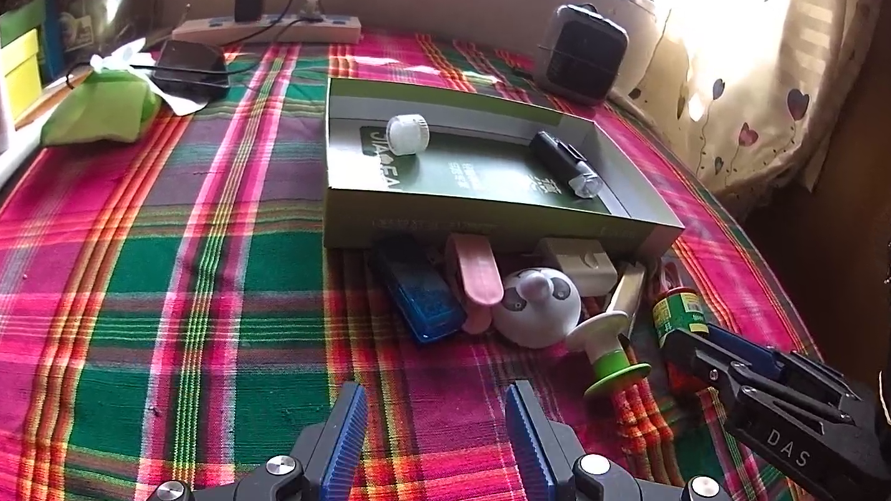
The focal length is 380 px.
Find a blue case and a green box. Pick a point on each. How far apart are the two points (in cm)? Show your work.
Blue case: at (419, 293), depth ~ 16.0 cm
Green box: at (485, 218), depth ~ 18.3 cm
Difference in the image plane ~ 4.8 cm
Depth difference = 18.3 - 16.0 = 2.3 cm
Total distance = sqrt(difference in the image plane**2 + depth difference**2) = sqrt(4.8**2 + 2.3**2) = 5.3 cm
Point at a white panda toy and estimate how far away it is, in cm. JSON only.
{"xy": [538, 305], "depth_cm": 16.7}
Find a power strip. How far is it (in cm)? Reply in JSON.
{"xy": [267, 32], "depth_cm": 36.2}
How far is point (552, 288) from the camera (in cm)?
17.1
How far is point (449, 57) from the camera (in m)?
0.456
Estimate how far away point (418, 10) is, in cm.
50.0
